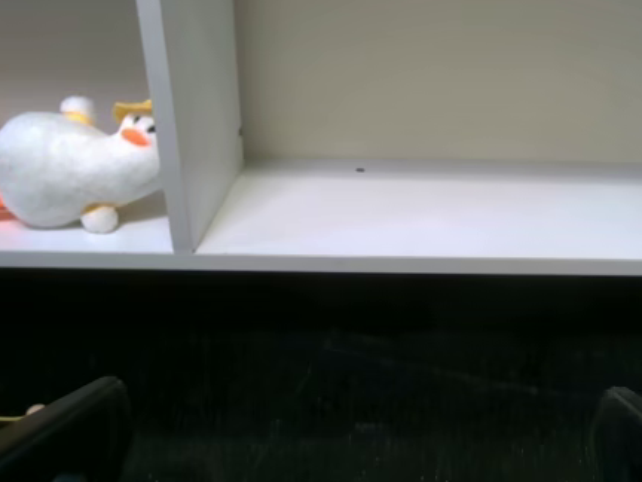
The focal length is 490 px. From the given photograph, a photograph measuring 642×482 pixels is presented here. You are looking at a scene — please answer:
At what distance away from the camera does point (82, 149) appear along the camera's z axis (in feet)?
1.106

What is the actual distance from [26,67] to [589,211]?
500 mm

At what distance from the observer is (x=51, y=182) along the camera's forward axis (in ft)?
1.113

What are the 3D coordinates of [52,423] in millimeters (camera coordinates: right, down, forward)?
(-42, 29, 80)

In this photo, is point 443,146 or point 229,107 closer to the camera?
point 229,107

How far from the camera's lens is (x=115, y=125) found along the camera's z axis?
0.430 metres

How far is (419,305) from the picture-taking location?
42.7 cm

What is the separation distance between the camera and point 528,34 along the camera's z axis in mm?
421

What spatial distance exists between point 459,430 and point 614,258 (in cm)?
15.3

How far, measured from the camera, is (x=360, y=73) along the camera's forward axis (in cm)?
44.8

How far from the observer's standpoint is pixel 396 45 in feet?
1.424

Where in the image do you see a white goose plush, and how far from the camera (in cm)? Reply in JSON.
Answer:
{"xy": [69, 170], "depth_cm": 33.7}

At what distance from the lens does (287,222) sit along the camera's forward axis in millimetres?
357

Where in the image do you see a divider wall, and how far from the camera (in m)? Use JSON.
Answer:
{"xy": [193, 110], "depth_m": 0.323}

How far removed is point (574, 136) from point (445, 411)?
30.7 cm

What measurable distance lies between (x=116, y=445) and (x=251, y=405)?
246 mm

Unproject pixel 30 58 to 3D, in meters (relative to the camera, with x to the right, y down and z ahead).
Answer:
(-0.255, -0.161, 0.451)

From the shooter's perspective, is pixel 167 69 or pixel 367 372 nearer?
pixel 167 69

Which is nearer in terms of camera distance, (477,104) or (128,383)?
(128,383)
